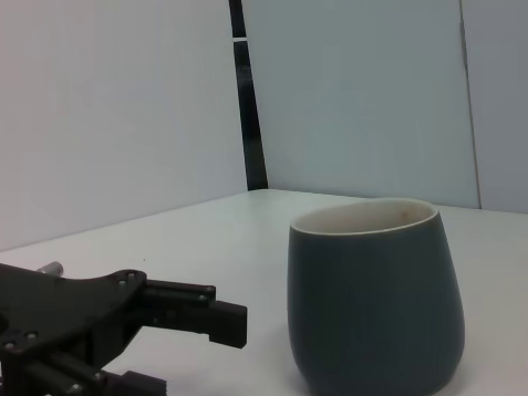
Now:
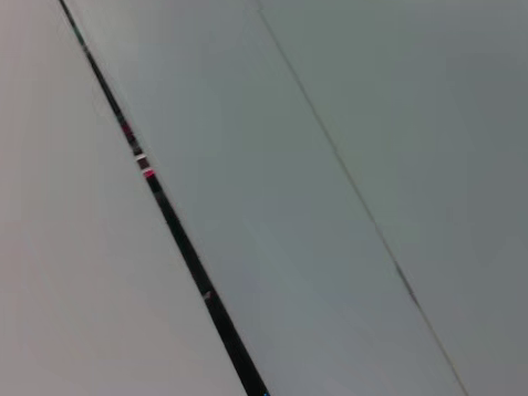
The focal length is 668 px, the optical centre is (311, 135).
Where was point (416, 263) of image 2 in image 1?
[488, 29]
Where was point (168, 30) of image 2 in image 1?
out of view
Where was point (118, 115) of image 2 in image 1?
out of view
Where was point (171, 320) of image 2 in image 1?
[202, 36]
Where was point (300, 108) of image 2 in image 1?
out of view
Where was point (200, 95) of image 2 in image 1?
out of view
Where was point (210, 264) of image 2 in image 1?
[255, 1]
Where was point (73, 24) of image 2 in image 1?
out of view
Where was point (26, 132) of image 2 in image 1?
out of view
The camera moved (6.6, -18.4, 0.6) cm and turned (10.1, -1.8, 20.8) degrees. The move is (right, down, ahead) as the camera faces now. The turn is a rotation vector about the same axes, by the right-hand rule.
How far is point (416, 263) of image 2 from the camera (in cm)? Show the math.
Match in image 1: (488, 29)
Lens distortion: small
With the camera's turn undone = (488, 29) rotated by (-10.1, 1.8, -20.8) degrees = (479, 86)
Disparity in y = 86 − 263 = -177 px
Pixels from centre = 86 − 135 = -49 px
Depth = (focal length × move down − pixels from centre × move ahead) / disparity = (668 × (-18.4) − (-49) × 0.6) / (-177) = (-12291.2 − (-29.4)) / (-177) = -12261.8 / (-177) = 69.3 cm
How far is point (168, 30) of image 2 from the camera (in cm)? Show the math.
Match in image 1: out of view, so can't triangulate
Depth ≈ 89.3 cm
